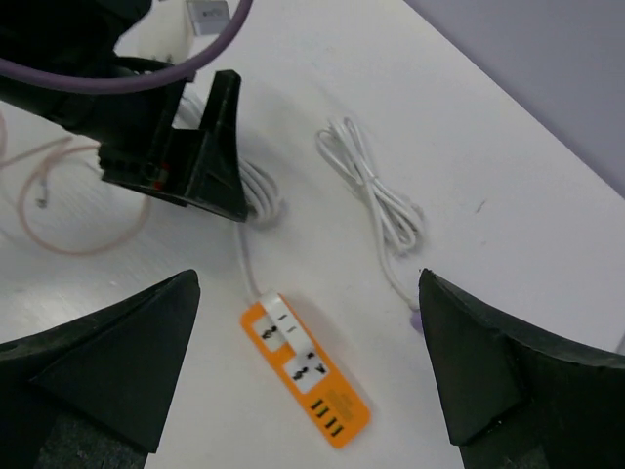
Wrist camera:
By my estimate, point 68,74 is 8.0 inches from the camera.
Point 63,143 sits 16.0 inches from the camera.
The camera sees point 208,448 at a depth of 14.4 inches.
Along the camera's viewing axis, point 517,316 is 18.1 inches out.
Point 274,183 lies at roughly 16.3 inches from the camera.
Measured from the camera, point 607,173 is 20.8 inches away.
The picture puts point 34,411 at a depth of 2.6 inches.
